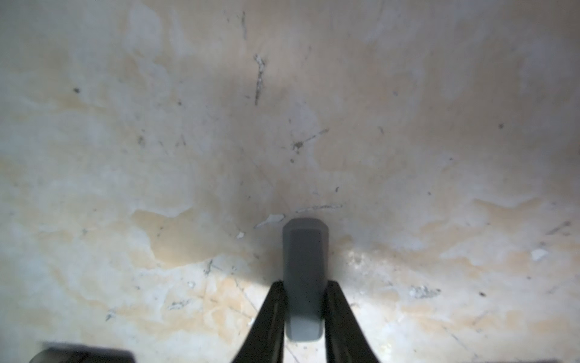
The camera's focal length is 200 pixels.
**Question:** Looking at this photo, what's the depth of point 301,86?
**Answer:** 7.7 centimetres, roughly.

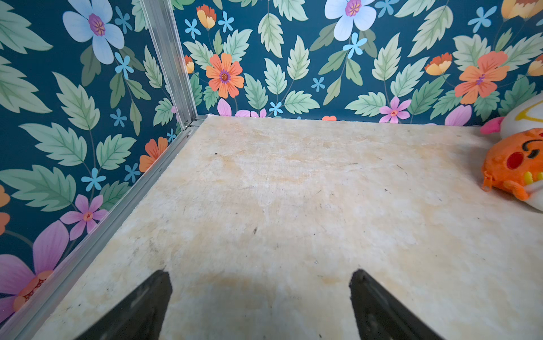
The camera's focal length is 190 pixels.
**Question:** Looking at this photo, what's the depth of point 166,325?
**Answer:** 15.8 centimetres, roughly.

